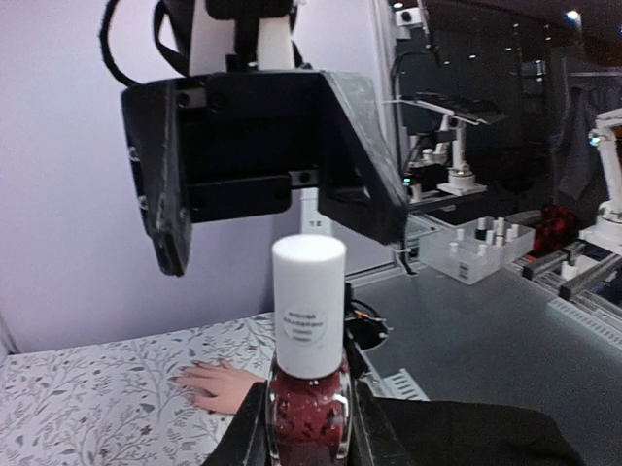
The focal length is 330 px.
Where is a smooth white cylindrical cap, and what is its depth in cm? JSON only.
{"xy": [309, 261], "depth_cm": 6.3}
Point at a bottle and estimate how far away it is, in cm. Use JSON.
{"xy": [309, 387], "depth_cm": 7.1}
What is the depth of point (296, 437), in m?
0.066
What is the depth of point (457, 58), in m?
3.115
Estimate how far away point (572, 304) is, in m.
0.488
